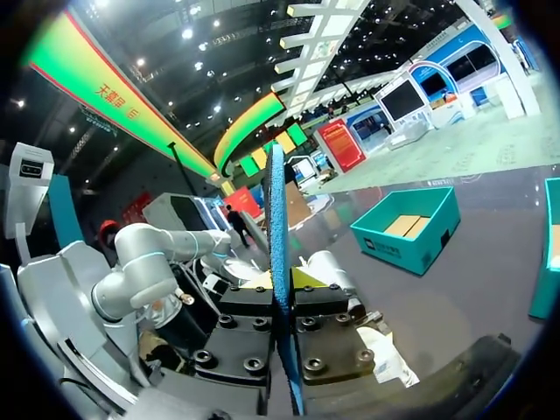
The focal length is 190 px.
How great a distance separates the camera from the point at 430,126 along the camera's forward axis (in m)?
4.727

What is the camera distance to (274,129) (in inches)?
323.24

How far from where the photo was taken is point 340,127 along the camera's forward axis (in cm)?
692.0

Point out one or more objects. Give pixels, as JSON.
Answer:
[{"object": "insole", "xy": [279, 210]}]

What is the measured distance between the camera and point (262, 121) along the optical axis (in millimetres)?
7234

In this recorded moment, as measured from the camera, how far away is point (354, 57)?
6479mm

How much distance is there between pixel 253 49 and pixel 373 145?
6.139 metres

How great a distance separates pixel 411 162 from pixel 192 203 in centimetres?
691.9

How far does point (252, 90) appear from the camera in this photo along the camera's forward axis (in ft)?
23.350

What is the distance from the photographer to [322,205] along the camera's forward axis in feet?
17.453

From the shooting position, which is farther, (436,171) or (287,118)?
(287,118)

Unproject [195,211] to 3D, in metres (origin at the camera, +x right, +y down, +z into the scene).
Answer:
(-3.069, 0.339, 5.949)

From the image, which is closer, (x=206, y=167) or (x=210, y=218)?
(x=210, y=218)

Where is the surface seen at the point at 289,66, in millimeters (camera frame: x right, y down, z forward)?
(221, -5560, 6213)

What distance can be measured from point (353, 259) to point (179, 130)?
27.541 ft

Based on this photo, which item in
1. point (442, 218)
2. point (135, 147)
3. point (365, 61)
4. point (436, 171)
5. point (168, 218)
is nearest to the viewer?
point (442, 218)

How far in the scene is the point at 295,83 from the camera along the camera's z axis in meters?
7.285

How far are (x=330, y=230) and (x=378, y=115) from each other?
6.385 metres
